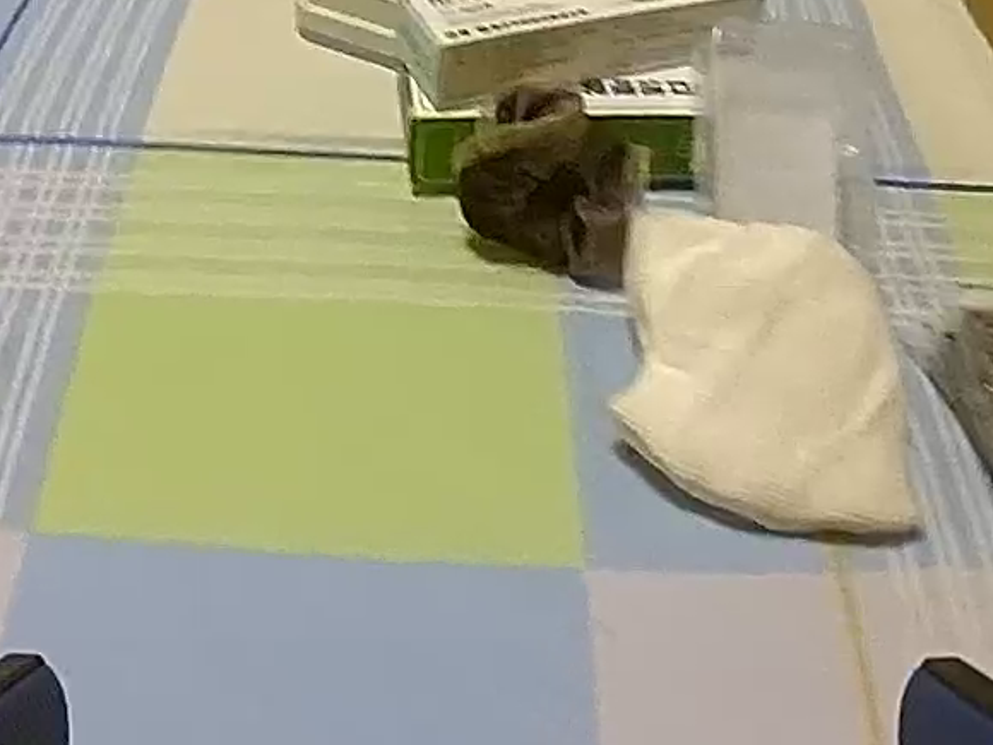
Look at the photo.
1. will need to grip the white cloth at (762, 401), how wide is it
roughly 2.8 inches
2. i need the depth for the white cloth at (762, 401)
Approximately 13.2 inches.
